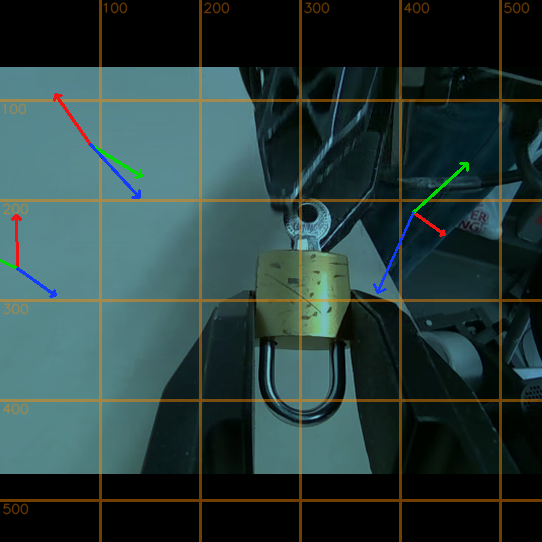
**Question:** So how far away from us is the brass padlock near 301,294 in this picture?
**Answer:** The scene depth at the brass padlock near 301,294 is 92 millimetres.

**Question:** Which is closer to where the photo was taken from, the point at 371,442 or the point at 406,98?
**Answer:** In the comparison between the point at 371,442 and the point at 406,98, the closer to the camera is the point at 371,442.

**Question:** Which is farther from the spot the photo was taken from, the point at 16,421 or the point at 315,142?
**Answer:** Between the point at 16,421 and the point at 315,142, the more distant from the lens is the point at 16,421.

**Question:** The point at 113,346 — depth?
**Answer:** Relative to the camera, the point at 113,346 sits at a depth of 218 millimetres.

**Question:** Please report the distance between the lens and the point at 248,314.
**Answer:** From where the picture was taken, the point at 248,314 is about 84 millimetres away.

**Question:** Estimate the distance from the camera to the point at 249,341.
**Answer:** The point at 249,341 sits 75 millimetres from the camera.

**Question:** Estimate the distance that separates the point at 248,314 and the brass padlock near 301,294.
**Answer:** The segment joining the point at 248,314 and the brass padlock near 301,294 has a length of 14 millimetres.

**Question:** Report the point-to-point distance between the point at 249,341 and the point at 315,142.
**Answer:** The distance from the point at 249,341 to the point at 315,142 is 46 millimetres.

